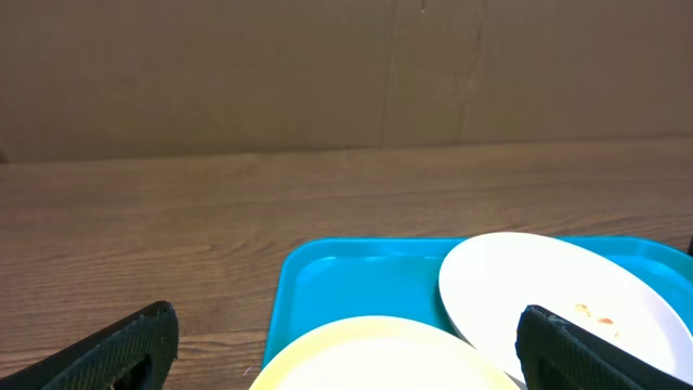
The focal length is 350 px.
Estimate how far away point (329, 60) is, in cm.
54.2
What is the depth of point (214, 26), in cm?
50.0
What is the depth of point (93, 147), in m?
0.58
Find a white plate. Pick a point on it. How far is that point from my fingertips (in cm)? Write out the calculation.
Where the fingertips would meet: at (344, 320), depth ~ 9.5 cm
White plate: at (509, 271), depth ~ 33.9 cm
Ahead = object depth - fingertip depth = 33.9 - 9.5 = 24.4 cm
Right of the fingertips ~ 15.7 cm
Down from the fingertips ~ 3.9 cm
Total distance = sqrt(ahead**2 + right**2 + down**2) = sqrt(24.4**2 + 15.7**2 + 3.9**2) = 29.3 cm
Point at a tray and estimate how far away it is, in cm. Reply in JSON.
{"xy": [350, 276], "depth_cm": 34.1}
